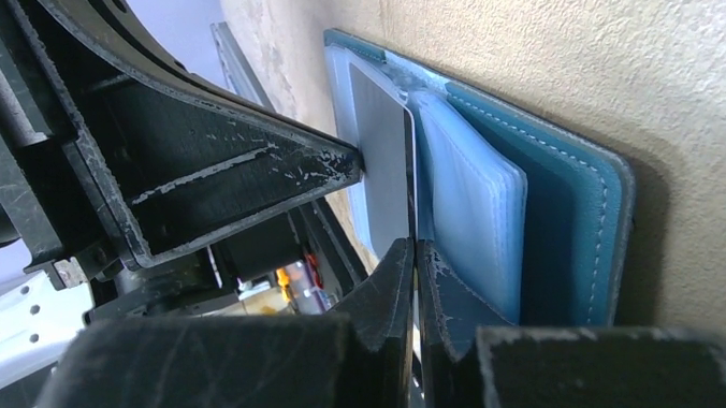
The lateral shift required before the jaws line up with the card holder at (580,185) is 3 cm right.
